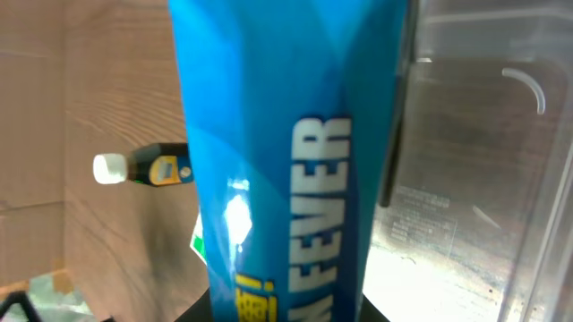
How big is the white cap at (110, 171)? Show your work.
Actual size: about 3.0 cm
Edge pixels: (110, 154), (110, 183)
Size in the image = 183 - 154 = 29 px
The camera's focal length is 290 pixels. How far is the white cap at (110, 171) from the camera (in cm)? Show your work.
Distance = focal length * actual size / size in the image = 290 * 3.0 / 29 = 30.0 cm
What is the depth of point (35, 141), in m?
0.743
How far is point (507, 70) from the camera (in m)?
0.166
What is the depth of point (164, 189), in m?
0.432
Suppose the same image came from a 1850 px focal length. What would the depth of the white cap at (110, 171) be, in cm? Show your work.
Distance = focal length * actual size / size in the image = 1850 * 3.0 / 29 = 191.4 cm
